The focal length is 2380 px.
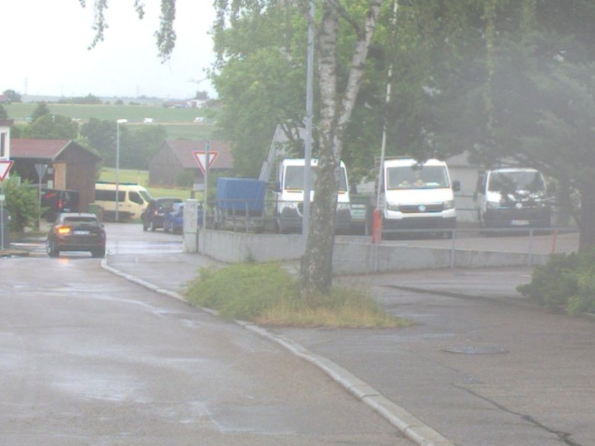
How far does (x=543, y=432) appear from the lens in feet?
55.3

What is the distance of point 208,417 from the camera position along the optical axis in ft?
60.8

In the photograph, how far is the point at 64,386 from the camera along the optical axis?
21.3 meters

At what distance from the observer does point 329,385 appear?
22.0 m

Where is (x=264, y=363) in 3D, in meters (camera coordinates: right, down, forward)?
(-0.34, 1.47, 24.88)

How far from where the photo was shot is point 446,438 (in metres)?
16.3

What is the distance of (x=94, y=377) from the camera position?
22.3 meters

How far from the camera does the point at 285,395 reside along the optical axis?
2118cm

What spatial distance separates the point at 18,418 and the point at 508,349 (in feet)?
31.7

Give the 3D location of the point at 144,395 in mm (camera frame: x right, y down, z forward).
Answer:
(-1336, 1494, 20764)

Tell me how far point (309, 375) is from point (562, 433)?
702cm

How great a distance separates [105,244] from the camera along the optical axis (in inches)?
3114

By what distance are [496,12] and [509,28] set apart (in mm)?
815

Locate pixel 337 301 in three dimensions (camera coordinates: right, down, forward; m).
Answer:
(0.54, 1.07, 32.62)

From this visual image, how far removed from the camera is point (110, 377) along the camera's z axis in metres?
22.3
